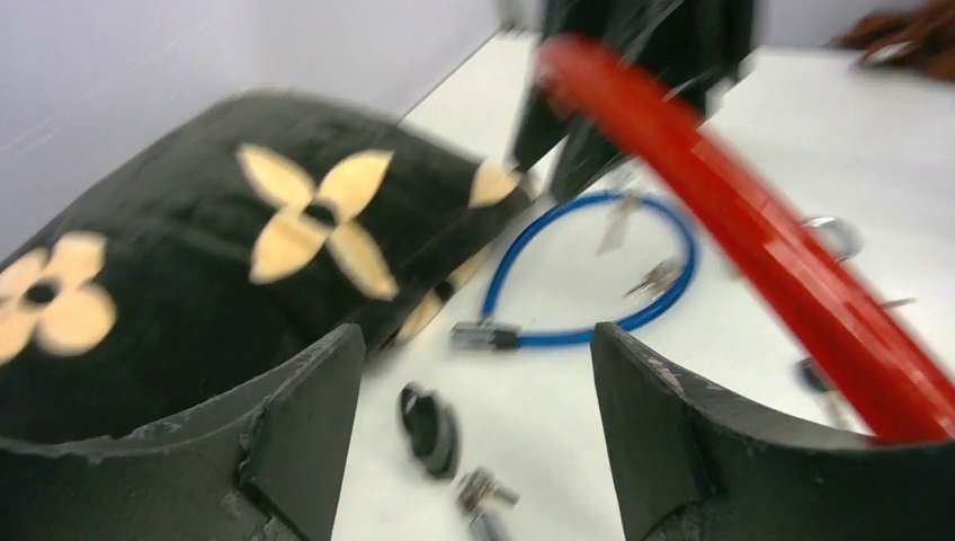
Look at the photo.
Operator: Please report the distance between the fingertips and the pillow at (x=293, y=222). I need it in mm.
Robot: 291
